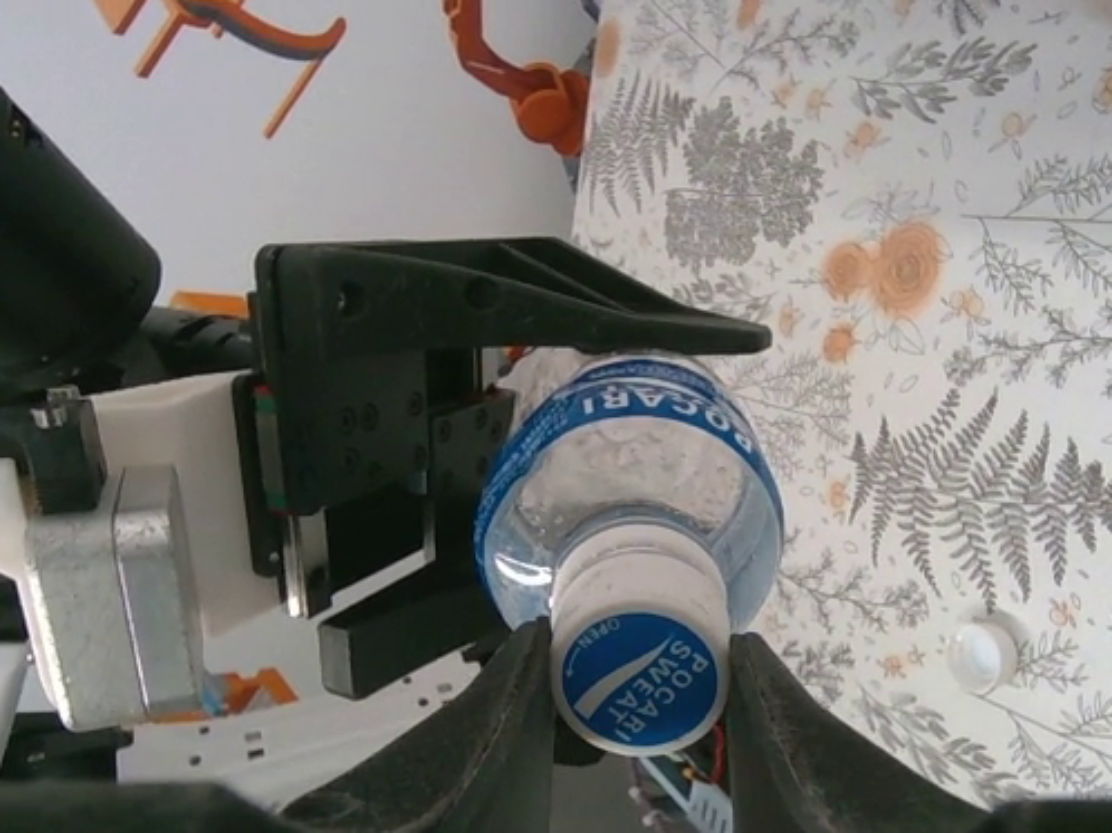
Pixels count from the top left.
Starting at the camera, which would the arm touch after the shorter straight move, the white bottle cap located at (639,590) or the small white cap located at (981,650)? The white bottle cap.
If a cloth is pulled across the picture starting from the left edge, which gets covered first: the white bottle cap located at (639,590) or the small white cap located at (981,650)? The white bottle cap.
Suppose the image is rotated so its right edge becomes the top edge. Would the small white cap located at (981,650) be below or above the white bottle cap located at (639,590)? Above.
